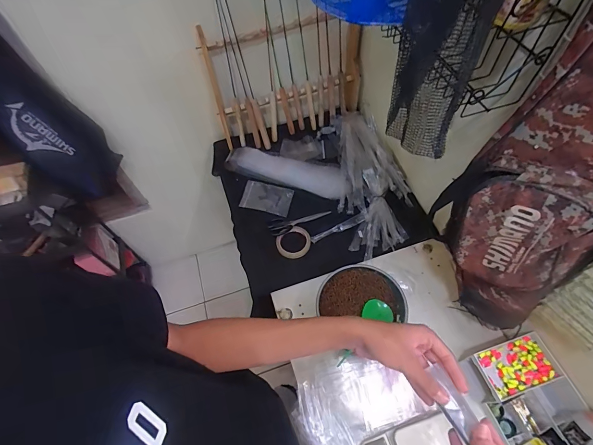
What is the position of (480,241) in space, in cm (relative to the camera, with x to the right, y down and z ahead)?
(28.7, 2.9, 50.2)

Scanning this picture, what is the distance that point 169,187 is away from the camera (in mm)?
1278

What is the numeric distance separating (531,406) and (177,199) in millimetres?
1274

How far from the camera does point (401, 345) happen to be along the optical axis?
0.404 metres

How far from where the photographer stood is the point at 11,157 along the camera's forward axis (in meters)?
0.976

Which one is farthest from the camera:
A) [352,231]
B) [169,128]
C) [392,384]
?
[169,128]

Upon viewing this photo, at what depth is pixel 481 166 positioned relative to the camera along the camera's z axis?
45.6 cm

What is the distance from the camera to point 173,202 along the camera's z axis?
4.407 ft

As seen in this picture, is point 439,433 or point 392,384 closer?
point 439,433

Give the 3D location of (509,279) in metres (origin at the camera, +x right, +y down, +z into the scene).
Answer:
(0.344, 0.093, 0.520)

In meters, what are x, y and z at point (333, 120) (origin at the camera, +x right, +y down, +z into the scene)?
(0.127, -0.349, 1.100)

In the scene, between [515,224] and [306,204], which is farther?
[306,204]

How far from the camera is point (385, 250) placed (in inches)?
34.09

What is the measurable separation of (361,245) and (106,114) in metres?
0.905

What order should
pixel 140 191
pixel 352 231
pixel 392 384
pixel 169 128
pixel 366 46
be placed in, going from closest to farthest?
pixel 392 384, pixel 352 231, pixel 366 46, pixel 169 128, pixel 140 191

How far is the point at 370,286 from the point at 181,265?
3.530 ft

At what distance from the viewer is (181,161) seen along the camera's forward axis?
120.2 cm

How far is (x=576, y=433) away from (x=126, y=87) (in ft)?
4.445

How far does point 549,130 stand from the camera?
0.372 meters

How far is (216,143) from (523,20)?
0.929 meters

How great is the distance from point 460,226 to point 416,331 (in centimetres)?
19.1

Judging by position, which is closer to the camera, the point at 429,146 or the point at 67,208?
the point at 429,146

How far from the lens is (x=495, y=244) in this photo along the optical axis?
0.491 metres
